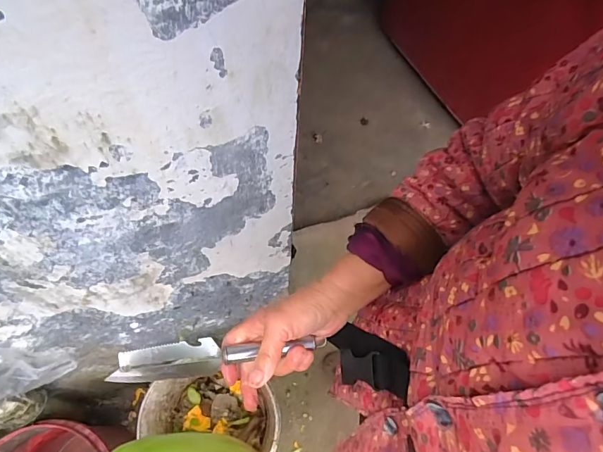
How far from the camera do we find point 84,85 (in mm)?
324

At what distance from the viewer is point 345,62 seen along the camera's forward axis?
5.630 feet

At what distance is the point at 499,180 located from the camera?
354 millimetres

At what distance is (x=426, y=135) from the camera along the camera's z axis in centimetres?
154.4

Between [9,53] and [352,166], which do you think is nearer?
[9,53]

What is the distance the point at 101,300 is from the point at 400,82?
144.4cm

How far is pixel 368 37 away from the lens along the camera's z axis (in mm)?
1789

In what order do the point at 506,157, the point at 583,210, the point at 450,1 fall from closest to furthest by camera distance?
the point at 583,210
the point at 506,157
the point at 450,1

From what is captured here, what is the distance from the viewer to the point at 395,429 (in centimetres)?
36.6

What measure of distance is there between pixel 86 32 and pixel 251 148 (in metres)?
0.223

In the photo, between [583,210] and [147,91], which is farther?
[147,91]

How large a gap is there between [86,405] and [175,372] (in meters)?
0.968

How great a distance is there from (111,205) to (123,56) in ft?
0.672

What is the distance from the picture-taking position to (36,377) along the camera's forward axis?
0.702 m

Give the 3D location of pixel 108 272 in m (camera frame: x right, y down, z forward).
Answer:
(-0.292, 0.071, 0.593)

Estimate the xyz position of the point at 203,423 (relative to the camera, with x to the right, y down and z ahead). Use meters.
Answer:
(-0.273, 0.546, 1.106)

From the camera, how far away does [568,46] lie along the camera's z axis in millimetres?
1294

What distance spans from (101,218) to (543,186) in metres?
0.454

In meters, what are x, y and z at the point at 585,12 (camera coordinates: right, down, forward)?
(0.791, -0.600, 1.210)

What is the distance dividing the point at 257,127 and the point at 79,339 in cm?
59.3

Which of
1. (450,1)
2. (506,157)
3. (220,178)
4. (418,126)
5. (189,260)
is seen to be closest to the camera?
(506,157)

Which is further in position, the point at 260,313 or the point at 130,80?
the point at 260,313

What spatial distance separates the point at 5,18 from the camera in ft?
0.850
